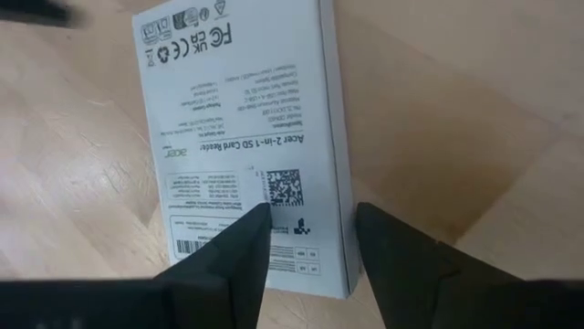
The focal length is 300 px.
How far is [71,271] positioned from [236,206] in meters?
0.159

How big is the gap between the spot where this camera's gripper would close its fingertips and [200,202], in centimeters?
4.5

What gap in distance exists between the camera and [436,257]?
0.064 metres

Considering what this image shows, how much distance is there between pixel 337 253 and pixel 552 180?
0.060m

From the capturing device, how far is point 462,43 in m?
0.080

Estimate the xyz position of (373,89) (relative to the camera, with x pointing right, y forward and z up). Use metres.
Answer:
(0.025, 0.092, 0.023)

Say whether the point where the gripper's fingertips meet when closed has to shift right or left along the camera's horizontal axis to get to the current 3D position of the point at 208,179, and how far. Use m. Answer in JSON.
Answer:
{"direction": "left", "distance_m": 0.041}

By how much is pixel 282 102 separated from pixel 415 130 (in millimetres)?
41

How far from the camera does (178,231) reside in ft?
0.384

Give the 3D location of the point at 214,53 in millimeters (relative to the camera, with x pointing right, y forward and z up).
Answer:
(-26, 101, 37)

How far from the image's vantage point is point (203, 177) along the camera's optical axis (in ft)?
0.356

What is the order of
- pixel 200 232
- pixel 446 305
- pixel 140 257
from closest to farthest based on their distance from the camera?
1. pixel 446 305
2. pixel 200 232
3. pixel 140 257

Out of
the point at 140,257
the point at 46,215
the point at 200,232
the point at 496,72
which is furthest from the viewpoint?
the point at 46,215

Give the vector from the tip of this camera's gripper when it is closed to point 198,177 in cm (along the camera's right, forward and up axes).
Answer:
(-4.5, 0.0, 1.3)

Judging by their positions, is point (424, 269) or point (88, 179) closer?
point (424, 269)

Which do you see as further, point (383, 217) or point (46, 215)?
point (46, 215)

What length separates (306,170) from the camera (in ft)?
0.301

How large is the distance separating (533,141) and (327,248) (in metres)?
0.063

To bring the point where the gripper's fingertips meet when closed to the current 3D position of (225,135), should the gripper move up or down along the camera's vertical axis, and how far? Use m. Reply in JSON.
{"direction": "up", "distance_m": 0.028}

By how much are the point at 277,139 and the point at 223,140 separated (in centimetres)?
2.1

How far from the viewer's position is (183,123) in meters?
0.110

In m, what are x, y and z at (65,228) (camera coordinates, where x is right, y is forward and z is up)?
(-0.143, 0.185, -0.040)

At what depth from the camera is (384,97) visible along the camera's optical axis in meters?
0.091

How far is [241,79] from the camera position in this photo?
0.319 feet

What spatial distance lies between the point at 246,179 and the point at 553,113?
3.42 inches

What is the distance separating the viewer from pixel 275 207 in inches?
3.84

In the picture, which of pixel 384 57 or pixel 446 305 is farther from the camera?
pixel 384 57
